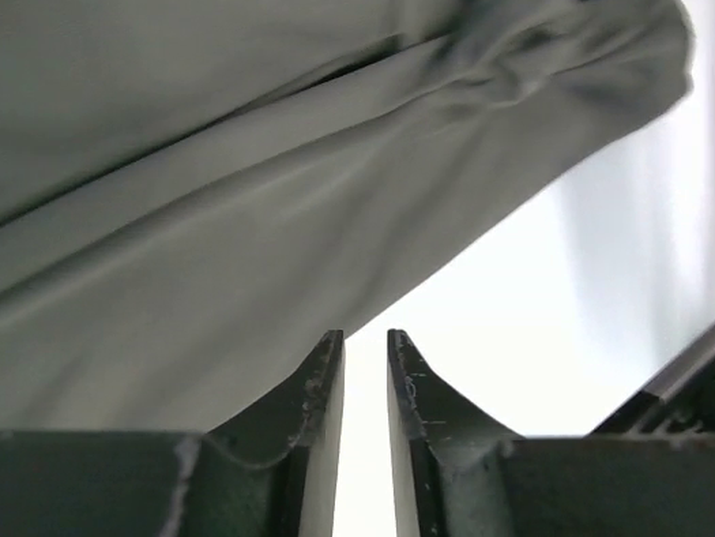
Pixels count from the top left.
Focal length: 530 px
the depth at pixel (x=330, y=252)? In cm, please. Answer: 24.0 centimeters
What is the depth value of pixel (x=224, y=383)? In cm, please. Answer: 22.7 centimeters
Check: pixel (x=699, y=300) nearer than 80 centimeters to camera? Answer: Yes
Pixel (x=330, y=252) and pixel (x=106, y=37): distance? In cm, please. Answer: 11.7 centimeters
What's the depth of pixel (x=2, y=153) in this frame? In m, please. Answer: 0.168 meters
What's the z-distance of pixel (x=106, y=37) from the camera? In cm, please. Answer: 17.7 centimeters
